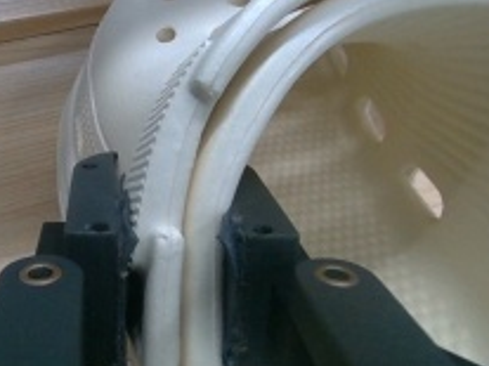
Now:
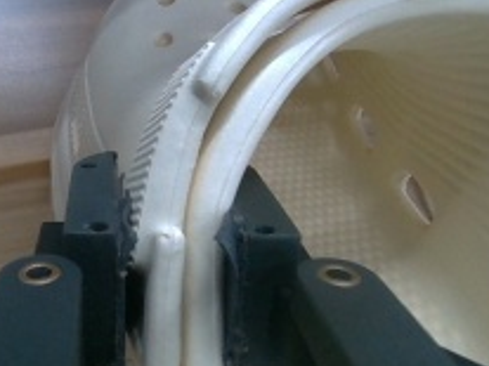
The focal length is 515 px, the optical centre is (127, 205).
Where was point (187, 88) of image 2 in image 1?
moved
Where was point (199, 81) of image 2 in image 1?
moved
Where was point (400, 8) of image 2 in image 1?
moved
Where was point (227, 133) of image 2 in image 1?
moved
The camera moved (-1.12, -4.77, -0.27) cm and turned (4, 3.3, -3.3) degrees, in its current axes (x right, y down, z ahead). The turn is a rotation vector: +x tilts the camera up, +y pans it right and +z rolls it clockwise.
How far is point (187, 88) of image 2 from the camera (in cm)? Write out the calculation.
Same point in image 1: it moved, so can't triangulate
Estimated depth ≈ 9.2 cm
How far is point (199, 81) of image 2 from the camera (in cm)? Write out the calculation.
Same point in image 1: it moved, so can't triangulate
Estimated depth ≈ 9.0 cm
